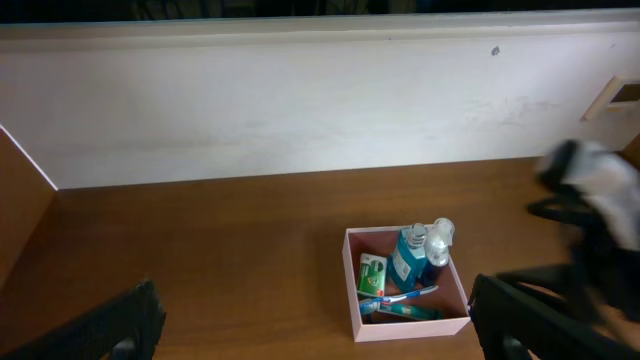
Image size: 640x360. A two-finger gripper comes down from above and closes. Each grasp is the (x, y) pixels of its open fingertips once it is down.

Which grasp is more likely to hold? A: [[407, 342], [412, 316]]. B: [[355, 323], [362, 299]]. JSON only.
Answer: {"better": "A", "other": "finger_hits_object"}

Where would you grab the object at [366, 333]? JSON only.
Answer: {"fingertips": [[388, 341], [394, 319]]}

